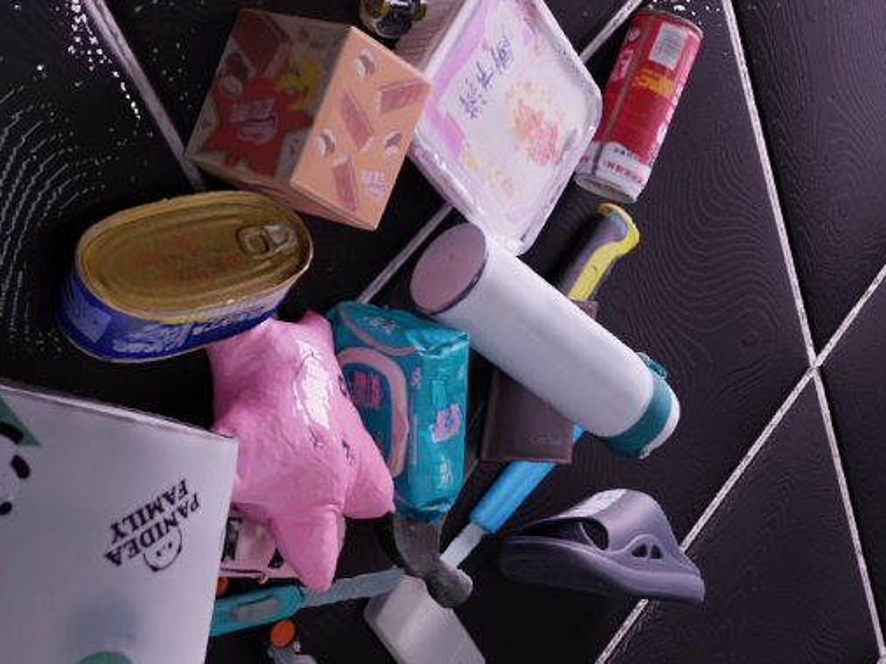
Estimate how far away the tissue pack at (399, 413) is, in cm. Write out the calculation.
Edges: (360, 302), (435, 524)
Real size across the line of sight ≈ 15.2 cm
Apparent size = √((435 - 360)² + (524 - 302)²) = 234 px
Focal length ≈ 1610 px
Distance = focal length × real size / apparent size = 1610 × 15.2 / 234 = 104.6 cm
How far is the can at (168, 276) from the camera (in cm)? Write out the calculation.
Edges: (57, 305), (312, 242)
Real size across the line of sight ≈ 14.5 cm
Apparent size = √((312 - 57)² + (305 - 242)²) = 263 px
Distance = focal length × real size / apparent size = 1610 × 14.5 / 263 = 88.8 cm
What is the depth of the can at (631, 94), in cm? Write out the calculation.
Edges: (673, 14), (603, 199)
Real size across the line of sight ≈ 14.6 cm
Apparent size = √((673 - 603)² + (199 - 14)²) = 198 px
Distance = focal length × real size / apparent size = 1610 × 14.6 / 198 = 118.7 cm
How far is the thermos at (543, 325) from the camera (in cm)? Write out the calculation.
Edges: (424, 251), (672, 434)
Real size across the line of sight ≈ 20.9 cm
Apparent size = √((672 - 424)² + (434 - 251)²) = 308 px
Distance = focal length × real size / apparent size = 1610 × 20.9 / 308 = 109.2 cm
